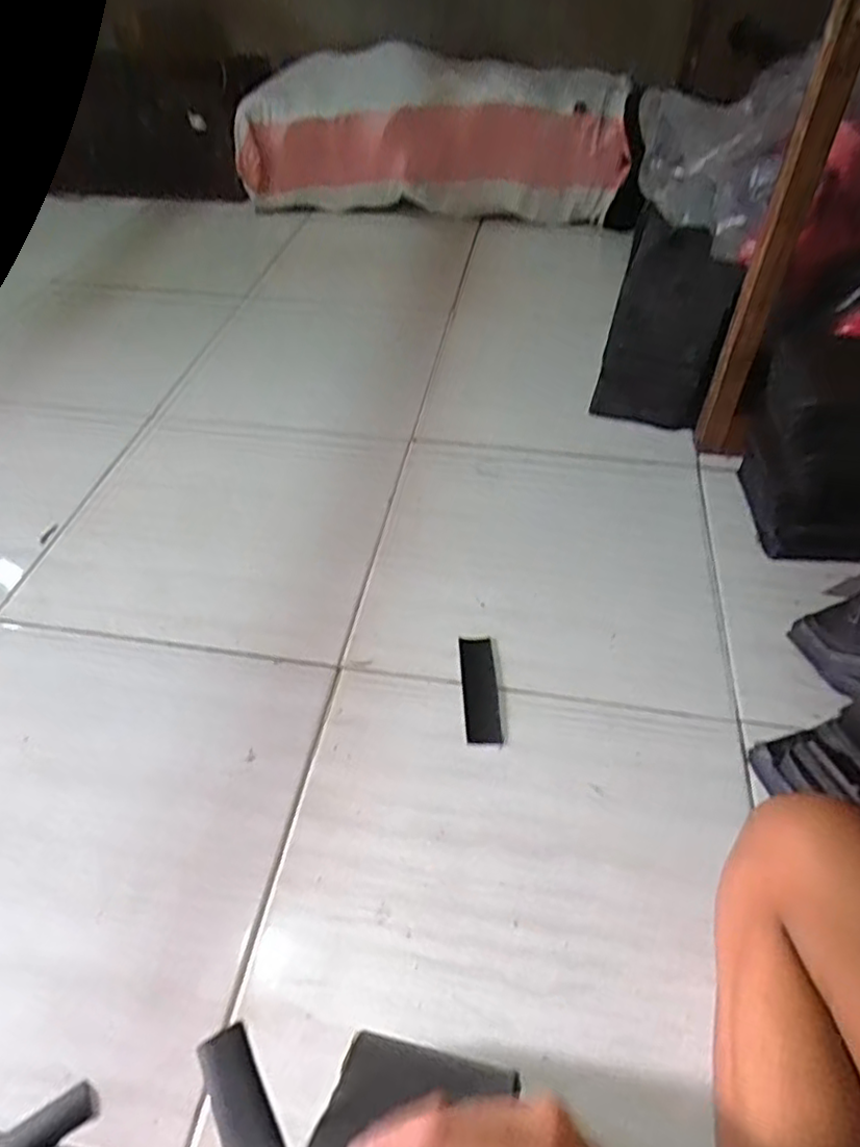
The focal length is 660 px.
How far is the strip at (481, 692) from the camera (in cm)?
67.5
